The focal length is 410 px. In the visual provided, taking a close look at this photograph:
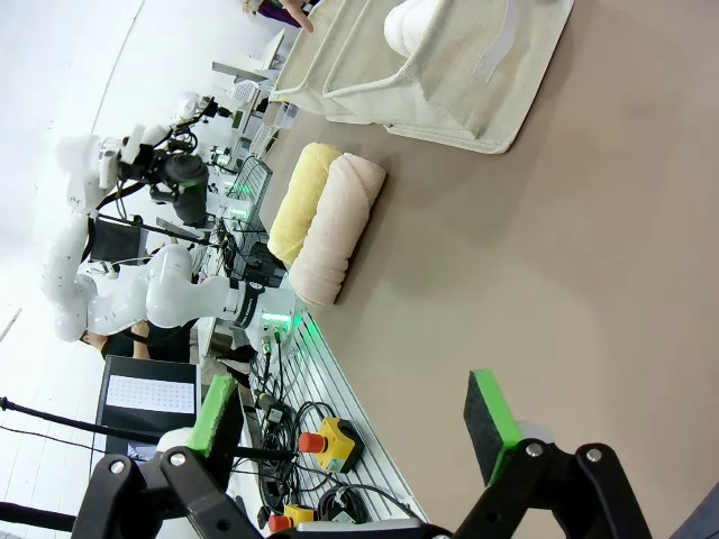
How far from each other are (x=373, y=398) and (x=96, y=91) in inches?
185.93

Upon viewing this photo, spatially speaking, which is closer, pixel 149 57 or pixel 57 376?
pixel 57 376

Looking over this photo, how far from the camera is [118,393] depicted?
3.745 feet

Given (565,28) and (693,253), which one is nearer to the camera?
(693,253)

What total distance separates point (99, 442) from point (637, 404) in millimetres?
1321

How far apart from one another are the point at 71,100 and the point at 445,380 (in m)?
4.908

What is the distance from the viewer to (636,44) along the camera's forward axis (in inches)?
9.49

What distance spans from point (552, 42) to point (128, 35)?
4.687 meters

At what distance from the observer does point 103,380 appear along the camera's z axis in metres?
1.154

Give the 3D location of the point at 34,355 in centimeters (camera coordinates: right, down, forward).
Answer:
(-277.7, 66.6, 261.7)

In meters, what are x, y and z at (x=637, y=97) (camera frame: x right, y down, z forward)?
(0.215, -0.140, 0.241)

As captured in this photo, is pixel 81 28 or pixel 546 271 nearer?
pixel 546 271

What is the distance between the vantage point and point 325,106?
641 mm

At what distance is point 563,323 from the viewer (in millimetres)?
271

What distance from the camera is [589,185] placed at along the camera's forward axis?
273 mm

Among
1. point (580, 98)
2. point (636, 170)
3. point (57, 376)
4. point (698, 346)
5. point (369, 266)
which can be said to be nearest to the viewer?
point (698, 346)

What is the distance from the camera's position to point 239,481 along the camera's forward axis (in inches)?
43.32

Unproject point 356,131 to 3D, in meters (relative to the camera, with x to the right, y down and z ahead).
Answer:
(-0.007, -0.261, 0.699)

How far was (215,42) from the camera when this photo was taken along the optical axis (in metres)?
3.740

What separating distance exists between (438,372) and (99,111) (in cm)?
476.4

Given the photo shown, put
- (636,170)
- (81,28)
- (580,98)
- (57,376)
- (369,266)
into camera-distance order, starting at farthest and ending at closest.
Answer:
(81,28), (57,376), (369,266), (580,98), (636,170)

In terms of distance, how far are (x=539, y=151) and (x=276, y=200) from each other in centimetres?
81.5

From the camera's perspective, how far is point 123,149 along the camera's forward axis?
684 millimetres
